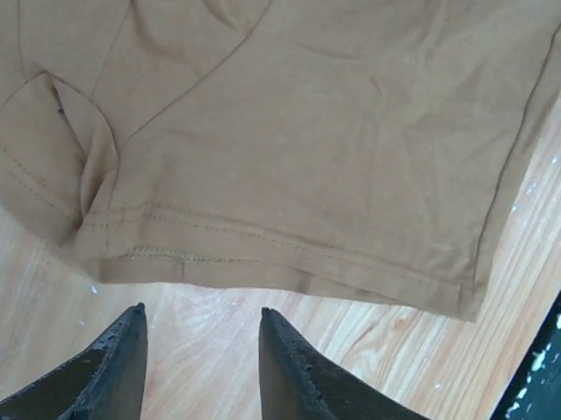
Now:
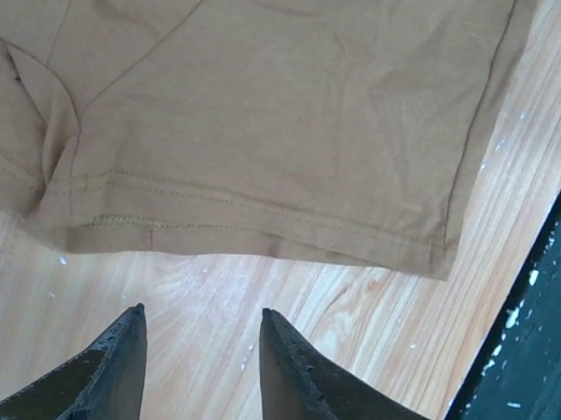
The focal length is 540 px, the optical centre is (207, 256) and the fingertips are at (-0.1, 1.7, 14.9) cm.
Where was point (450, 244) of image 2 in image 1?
[479, 286]
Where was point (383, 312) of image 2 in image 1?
[409, 351]
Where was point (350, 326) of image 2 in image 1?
[375, 363]
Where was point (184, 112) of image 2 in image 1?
[221, 148]
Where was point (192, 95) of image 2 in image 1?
[229, 131]
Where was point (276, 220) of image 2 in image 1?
[307, 257]
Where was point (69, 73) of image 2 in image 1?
[111, 108]
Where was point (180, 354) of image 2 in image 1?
[205, 387]
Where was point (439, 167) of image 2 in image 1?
[470, 208]
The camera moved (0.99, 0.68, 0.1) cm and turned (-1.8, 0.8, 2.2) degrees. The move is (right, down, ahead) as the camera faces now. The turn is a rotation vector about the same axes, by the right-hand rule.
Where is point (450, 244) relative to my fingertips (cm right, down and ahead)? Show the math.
In image 1: (479, 286)
Lens distortion: small
With the camera's turn undone = (479, 286) rotated by (1.8, -0.8, -2.2) degrees = (470, 259)
Parallax in x = 470 − 450 = 20 px
Pixels from centre = 470 − 207 = 263 px
Depth = (focal length × move right − pixels from centre × move ahead) ÷ parallax = (540 × 0.99 − 263 × 0.1) ÷ 20 = (534.6 − 26.3) ÷ 20 = 508.3 ÷ 20 = 25.4 cm
Right of the camera = (x − centre x) × depth ÷ focal length = (450 − 207) × 25.4 ÷ 540 = 11.4 cm
Down from the camera = (y − centre y) × depth ÷ focal length = (244 − 256) × 25.4 ÷ 540 = -0.6 cm
From the fingertips = (right, down, depth) − fingertips = (11.4, -0.6, 25.4) − (-0.1, 1.7, 14.9) = (11.5, -2.3, 10.5) cm
Between the fingers? no
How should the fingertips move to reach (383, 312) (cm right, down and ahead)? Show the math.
In image 1: (409, 351)
Lens distortion: small
With the camera's turn undone = (409, 351) rotated by (1.8, -0.8, -2.2) degrees = (403, 326)
Parallax in x = 403 − 383 = 20 px
Pixels from centre = 403 − 207 = 196 px
Depth = (focal length × move right − pixels from centre × move ahead) ÷ parallax = (540 × 0.99 − 196 × 0.1) ÷ 20 = (534.6 − 19.6) ÷ 20 = 515 ÷ 20 = 25.8 cm
Right of the camera = (x − centre x) × depth ÷ focal length = (383 − 207) × 25.8 ÷ 540 = 8.4 cm
Down from the camera = (y − centre y) × depth ÷ focal length = (312 − 256) × 25.8 ÷ 540 = 2.7 cm
From the fingertips = (right, down, depth) − fingertips = (8.4, 2.7, 25.8) − (-0.1, 1.7, 14.9) = (8.5, 1.0, 10.9) cm
Between the fingers? no
